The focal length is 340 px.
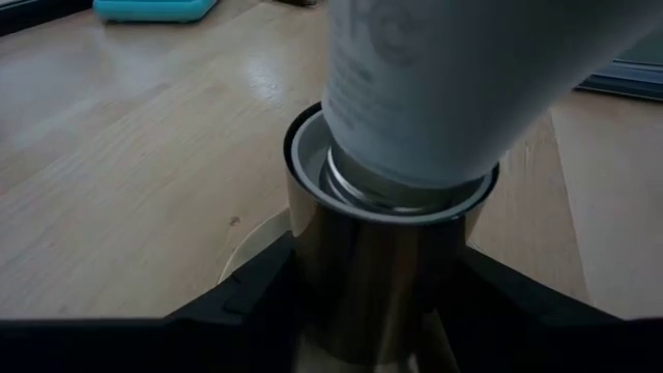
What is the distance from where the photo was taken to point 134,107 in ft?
0.69

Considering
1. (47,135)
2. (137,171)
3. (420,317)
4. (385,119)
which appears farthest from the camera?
(47,135)

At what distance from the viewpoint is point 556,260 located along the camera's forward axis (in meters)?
0.13

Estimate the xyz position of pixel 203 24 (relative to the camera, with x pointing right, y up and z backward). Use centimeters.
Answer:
(-12.3, 15.5, -31.3)

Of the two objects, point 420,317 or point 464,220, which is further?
point 420,317

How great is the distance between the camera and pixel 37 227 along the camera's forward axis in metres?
0.14

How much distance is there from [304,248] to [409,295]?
26 mm

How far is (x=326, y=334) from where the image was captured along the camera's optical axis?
92 mm

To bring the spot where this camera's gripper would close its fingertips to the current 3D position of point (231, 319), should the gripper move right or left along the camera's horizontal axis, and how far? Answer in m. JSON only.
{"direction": "left", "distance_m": 0.027}

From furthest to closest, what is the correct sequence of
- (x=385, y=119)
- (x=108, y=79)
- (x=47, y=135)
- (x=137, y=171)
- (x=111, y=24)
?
1. (x=111, y=24)
2. (x=108, y=79)
3. (x=47, y=135)
4. (x=137, y=171)
5. (x=385, y=119)

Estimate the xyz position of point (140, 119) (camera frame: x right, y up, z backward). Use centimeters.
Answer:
(-11.7, 4.2, -20.1)

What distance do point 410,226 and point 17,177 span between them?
202 millimetres

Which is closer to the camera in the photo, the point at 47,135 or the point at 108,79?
the point at 47,135

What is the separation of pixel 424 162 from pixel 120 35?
341 millimetres

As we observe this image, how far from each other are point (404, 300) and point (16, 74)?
1.057ft

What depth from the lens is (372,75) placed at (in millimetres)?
55

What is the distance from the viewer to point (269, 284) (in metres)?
0.07

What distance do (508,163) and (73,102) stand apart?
26.7 cm

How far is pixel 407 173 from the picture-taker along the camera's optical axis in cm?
6.5

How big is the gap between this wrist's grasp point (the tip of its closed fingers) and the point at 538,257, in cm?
7.3

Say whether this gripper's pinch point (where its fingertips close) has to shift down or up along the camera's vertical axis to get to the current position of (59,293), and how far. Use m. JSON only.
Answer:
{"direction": "down", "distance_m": 0.019}

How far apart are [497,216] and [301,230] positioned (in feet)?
0.34

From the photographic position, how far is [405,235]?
6.3 centimetres

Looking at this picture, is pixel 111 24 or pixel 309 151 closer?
pixel 309 151

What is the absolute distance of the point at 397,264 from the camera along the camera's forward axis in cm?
6.8

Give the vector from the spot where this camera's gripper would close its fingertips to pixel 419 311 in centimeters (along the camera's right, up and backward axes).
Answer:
(1.1, -1.1, 2.7)

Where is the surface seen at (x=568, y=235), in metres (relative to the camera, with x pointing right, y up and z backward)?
(0.096, -0.019, -0.137)
